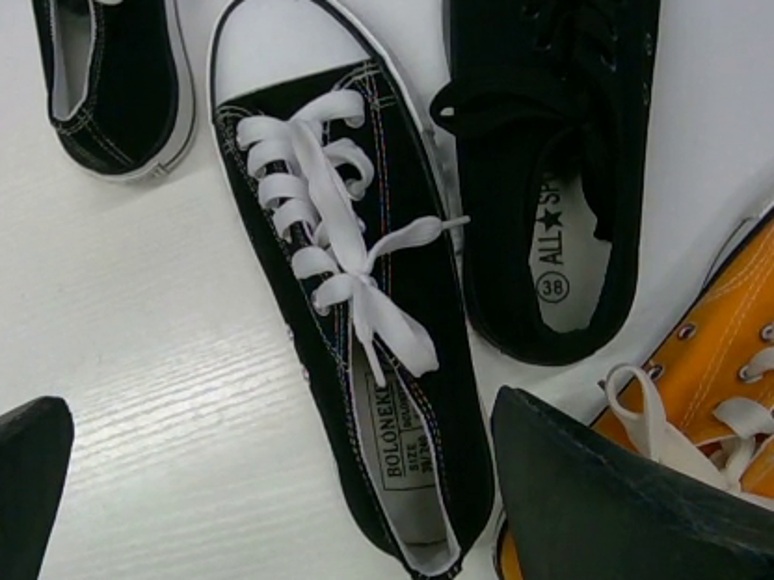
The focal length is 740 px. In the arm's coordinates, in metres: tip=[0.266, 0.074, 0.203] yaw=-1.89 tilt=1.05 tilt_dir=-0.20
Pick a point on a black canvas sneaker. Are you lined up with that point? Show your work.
Black canvas sneaker: pixel (348, 274)
Where the gripper would land, going straight down: (359, 421)
Gap right in the image: about 0.000 m
Gap up in the image: about 0.050 m
Image right, in the arm's axes = (cos(yaw), sin(yaw)) = (cos(-1.89), sin(-1.89)) = (-0.314, -0.949)
Image up, in the arm's axes = (-sin(yaw), cos(yaw)) = (0.949, -0.314)
Move = gap right * image right + gap up * image up = 0.000 * (-0.314, -0.949) + 0.050 * (0.949, -0.314) = (0.047, -0.016) m
New position = tip + move = (0.266, 0.074) + (0.047, -0.016) = (0.313, 0.058) m
Length of the move = sqrt(0.047^2 + (-0.016)^2) = 0.050 m
Lined up (within 0.02 m)? 0.050 >= 0.02, so no
